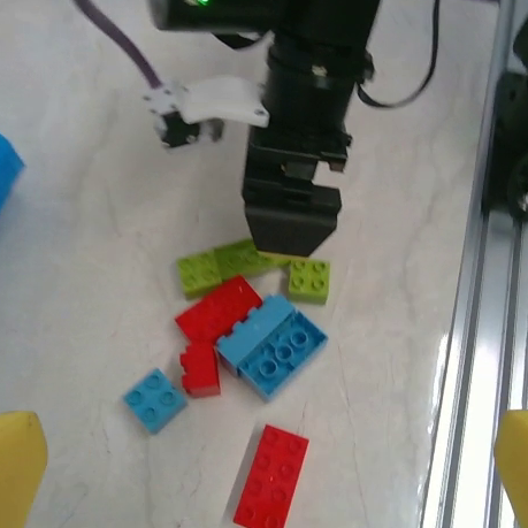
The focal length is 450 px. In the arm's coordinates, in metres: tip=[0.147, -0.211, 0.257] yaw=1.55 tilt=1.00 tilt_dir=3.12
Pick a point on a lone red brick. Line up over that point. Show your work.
Lone red brick: pixel (273, 476)
Where the gripper would land: (270, 503)
Offset right in the picture ≈ 0.002 m
Offset up in the picture ≈ 0.015 m
Picture right, in the arm's axes = (cos(yaw), sin(yaw)) = (cos(1.55), sin(1.55)) = (0.021, 1.000)
Picture up, in the arm's axes = (-sin(yaw), cos(yaw)) = (-1.000, 0.021)
Move = offset right × picture right + offset up × picture up = 0.002 × (0.021, 1.000) + 0.015 × (-1.000, 0.021) = (-0.015, 0.002) m
Target = tip + move = (0.147, -0.211) + (-0.015, 0.002) = (0.132, -0.209) m
Length of the move = √((-0.015)² + 0.002²) = 0.015 m
Lined up to begin with (within 0.02 m)? 0.015 < 0.02, so yes
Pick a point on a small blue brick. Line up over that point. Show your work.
Small blue brick: pixel (154, 399)
Where the gripper would land: (270, 503)
Offset right in the picture ≈ -0.081 m
Offset up in the picture ≈ 0.065 m
Picture right, in the arm's axes = (cos(yaw), sin(yaw)) = (cos(1.55), sin(1.55)) = (0.021, 1.000)
Picture up, in the arm's axes = (-sin(yaw), cos(yaw)) = (-1.000, 0.021)
Move = offset right × picture right + offset up × picture up = -0.081 × (0.021, 1.000) + 0.065 × (-1.000, 0.021) = (-0.067, -0.080) m
Target = tip + move = (0.147, -0.211) + (-0.067, -0.080) = (0.080, -0.291) m
Length of the move = √((-0.067)² + (-0.080)²) = 0.104 m
Lined up to begin with (within 0.02 m)? 0.104 ≥ 0.02, so no
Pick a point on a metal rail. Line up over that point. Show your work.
Metal rail: pixel (503, 334)
Where the gripper would land: (270, 503)
Offset right in the picture ≈ 0.189 m
Offset up in the picture ≈ 0.121 m
Picture right, in the arm's axes = (cos(yaw), sin(yaw)) = (cos(1.55), sin(1.55)) = (0.021, 1.000)
Picture up, in the arm's axes = (-sin(yaw), cos(yaw)) = (-1.000, 0.021)
Move = offset right × picture right + offset up × picture up = 0.189 × (0.021, 1.000) + 0.121 × (-1.000, 0.021) = (-0.117, 0.192) m
Target = tip + move = (0.147, -0.211) + (-0.117, 0.192) = (0.030, -0.019) m
Length of the move = √((-0.117)² + 0.192²) = 0.225 m
Lined up to begin with (within 0.02 m)? 0.225 ≥ 0.02, so no
